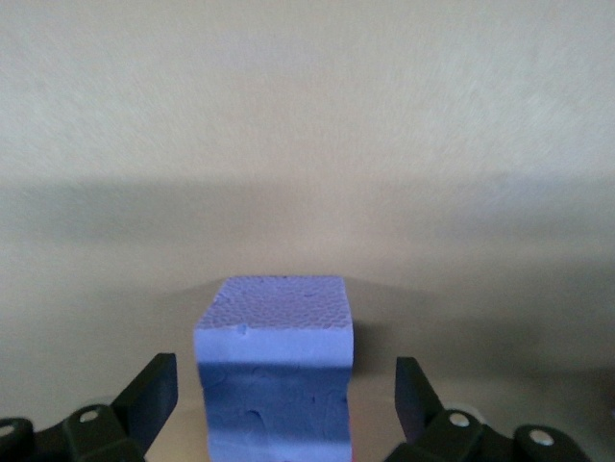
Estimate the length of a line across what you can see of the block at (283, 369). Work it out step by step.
Real size ~ 5.5 cm
Edges: (198, 369), (351, 369)
Apparent size = 351 - 198 = 153 px
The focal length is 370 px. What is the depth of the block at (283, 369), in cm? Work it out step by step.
Distance = focal length * real size / apparent size = 370 * 5.5 / 153 = 13.3 cm
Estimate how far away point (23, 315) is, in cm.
19.7
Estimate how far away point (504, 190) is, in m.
0.18
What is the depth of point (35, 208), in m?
0.18
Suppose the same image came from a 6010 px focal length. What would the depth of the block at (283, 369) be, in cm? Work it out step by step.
Distance = focal length * real size / apparent size = 6010 * 5.5 / 153 = 216.0 cm
